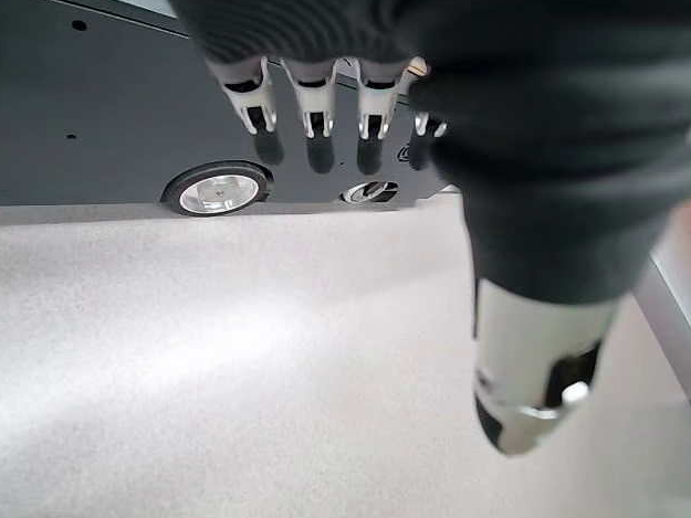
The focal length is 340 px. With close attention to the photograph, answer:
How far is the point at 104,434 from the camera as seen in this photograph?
15.89 inches

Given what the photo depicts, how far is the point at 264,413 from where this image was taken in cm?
50.0

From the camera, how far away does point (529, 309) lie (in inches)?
2.57

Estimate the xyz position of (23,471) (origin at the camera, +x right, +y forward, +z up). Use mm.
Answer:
(-336, 353, -222)

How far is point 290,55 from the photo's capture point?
7.9cm

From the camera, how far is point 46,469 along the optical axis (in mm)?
363

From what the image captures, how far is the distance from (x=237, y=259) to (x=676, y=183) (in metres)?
0.603

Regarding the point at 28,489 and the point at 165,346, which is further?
the point at 165,346

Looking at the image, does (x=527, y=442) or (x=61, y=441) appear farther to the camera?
(x=61, y=441)

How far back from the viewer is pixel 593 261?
0.191 feet

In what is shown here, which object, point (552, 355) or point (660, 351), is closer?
point (552, 355)

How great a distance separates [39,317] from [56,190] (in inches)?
6.18

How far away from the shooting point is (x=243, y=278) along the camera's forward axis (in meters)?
0.594

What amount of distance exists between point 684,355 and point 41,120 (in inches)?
68.57

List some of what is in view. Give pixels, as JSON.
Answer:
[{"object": "pale floor", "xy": [213, 359]}]

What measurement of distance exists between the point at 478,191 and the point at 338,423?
556mm

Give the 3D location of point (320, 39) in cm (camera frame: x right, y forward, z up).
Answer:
(-0.5, 7.3, 4.4)

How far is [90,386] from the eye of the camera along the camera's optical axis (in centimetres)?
42.0
